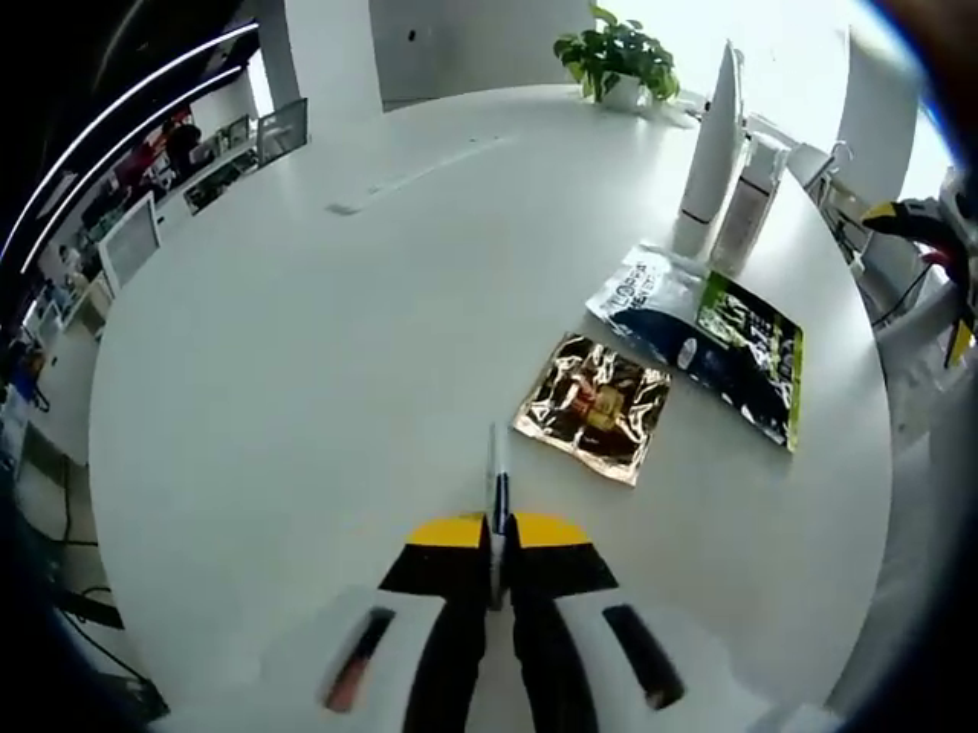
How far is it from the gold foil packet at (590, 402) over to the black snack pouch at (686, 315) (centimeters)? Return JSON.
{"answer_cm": 9.2}
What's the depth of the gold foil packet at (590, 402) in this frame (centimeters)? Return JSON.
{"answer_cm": 14.8}
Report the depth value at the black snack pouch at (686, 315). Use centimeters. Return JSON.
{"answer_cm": 17.3}
